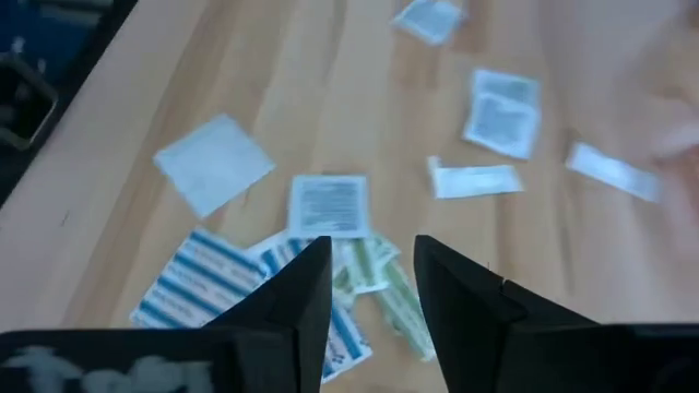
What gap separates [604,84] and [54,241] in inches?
16.71

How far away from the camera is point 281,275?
0.079m

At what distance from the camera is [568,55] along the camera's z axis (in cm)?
31.2

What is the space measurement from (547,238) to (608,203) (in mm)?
57

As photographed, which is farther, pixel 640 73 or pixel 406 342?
pixel 640 73

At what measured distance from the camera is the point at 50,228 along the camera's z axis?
0.222m

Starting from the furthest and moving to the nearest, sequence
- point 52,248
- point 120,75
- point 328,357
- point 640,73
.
point 640,73, point 120,75, point 52,248, point 328,357

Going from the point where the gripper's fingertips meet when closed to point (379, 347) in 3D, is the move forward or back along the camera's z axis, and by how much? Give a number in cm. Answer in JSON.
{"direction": "forward", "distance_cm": 9.0}

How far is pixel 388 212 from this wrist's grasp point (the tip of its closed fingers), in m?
0.129

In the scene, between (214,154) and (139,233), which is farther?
(214,154)

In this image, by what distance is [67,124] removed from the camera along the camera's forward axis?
257mm

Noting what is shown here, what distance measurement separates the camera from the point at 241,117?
26.6 cm

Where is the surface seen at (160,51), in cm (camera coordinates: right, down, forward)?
(-15.5, -11.9, 29.3)

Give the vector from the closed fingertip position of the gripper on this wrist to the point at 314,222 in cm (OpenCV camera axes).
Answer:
(-3.2, -0.2, 12.1)

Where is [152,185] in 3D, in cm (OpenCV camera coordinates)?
(-13.1, -0.7, 23.9)

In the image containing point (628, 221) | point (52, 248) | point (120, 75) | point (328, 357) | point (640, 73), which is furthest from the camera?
point (640, 73)

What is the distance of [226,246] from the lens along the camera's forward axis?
0.222 meters

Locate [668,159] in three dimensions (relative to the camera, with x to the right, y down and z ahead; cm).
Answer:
(24.2, -2.7, 26.6)

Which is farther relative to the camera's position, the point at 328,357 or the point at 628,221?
the point at 628,221

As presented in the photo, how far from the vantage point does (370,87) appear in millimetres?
285

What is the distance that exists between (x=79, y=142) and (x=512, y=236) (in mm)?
306

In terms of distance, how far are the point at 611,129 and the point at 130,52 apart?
1.281 ft

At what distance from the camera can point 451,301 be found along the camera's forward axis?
8.3 centimetres

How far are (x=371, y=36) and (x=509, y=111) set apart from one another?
0.133m

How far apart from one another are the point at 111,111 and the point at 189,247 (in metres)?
0.130

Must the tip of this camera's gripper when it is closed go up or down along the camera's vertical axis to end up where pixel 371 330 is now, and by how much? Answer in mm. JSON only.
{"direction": "down", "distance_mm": 58}

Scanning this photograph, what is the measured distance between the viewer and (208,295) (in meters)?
0.208
